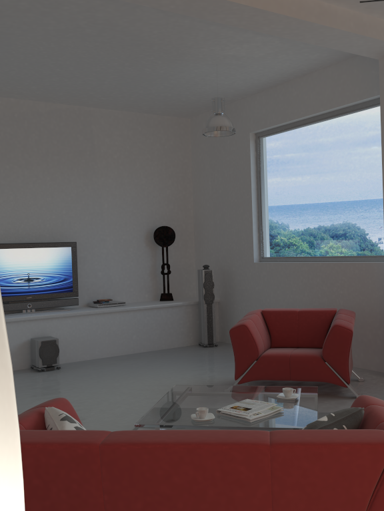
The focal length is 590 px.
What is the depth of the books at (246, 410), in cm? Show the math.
Opposite edges: (217, 409), (283, 412)
Real size ~ 44.5 cm
Size in pixels = sqrt((283 - 217)**2 + (412 - 409)**2) = 66 px
Distance from the camera = focal length * real size / size in pixels = 590 * 44.5 / 66 = 397.8 cm
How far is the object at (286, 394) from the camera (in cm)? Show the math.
Opposite edges: (278, 394), (299, 396)
Real size ~ 15.7 cm
Size in pixels = sqrt((299 - 278)**2 + (396 - 394)**2) = 21 px
Distance from the camera = focal length * real size / size in pixels = 590 * 15.7 / 21 = 441.1 cm
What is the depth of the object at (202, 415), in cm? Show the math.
Opposite edges: (190, 416), (214, 415)
Real size ~ 15.5 cm
Size in pixels = sqrt((214 - 190)**2 + (416 - 415)**2) = 24 px
Distance from the camera = focal length * real size / size in pixels = 590 * 15.5 / 24 = 381.0 cm
